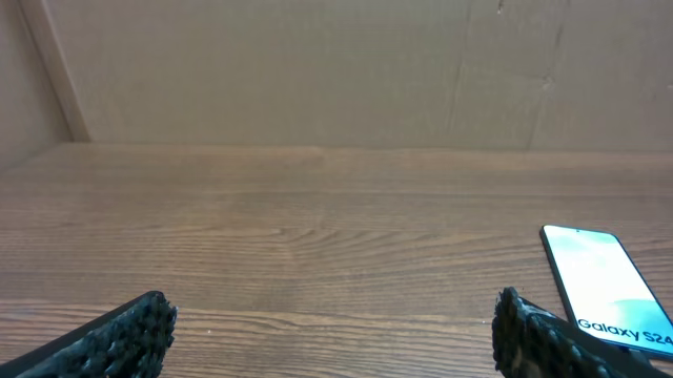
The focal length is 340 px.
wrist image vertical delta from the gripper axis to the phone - 0.148 metres down
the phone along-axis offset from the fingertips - 0.143 metres
